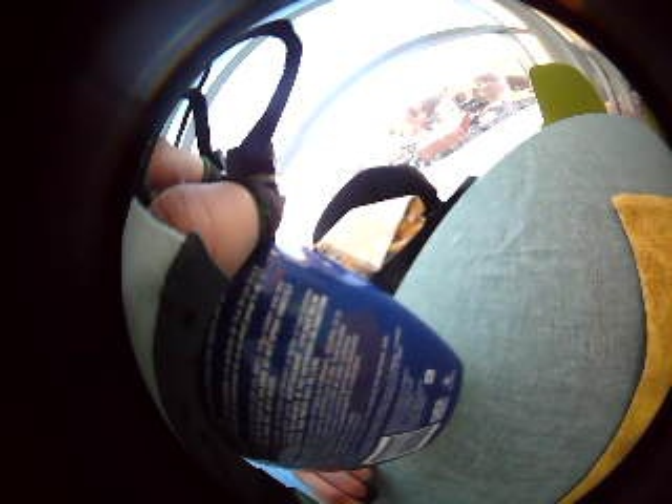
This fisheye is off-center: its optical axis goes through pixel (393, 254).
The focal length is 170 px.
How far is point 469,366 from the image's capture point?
118mm

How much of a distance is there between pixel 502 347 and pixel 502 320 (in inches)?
0.94

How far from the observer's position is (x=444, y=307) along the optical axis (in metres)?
0.18

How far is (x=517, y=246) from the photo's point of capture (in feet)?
0.47

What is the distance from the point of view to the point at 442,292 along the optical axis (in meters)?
0.19

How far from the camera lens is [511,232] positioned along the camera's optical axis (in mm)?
157

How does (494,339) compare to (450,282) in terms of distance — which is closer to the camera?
(494,339)

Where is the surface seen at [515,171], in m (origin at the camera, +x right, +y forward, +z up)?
(0.178, 0.191, 0.122)

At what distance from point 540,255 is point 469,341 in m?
0.10

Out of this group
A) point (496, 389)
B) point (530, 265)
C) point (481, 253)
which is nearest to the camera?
point (496, 389)

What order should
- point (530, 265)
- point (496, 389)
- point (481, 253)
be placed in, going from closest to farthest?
point (496, 389) → point (530, 265) → point (481, 253)

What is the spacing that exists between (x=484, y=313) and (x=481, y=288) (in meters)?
0.03

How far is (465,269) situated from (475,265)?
0.043 feet

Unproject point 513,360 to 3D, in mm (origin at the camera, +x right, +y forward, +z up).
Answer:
(91, 93, -81)

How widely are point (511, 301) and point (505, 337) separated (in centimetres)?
3.1

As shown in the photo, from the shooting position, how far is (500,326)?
0.12m

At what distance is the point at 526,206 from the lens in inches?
6.05

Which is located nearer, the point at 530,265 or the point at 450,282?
the point at 530,265

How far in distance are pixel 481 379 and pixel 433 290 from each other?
0.12 meters

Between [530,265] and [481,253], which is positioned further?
[481,253]

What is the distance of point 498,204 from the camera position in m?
0.19

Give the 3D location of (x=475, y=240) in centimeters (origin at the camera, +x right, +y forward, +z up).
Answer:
(9.9, 19.4, 1.7)

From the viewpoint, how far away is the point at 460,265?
7.61 inches
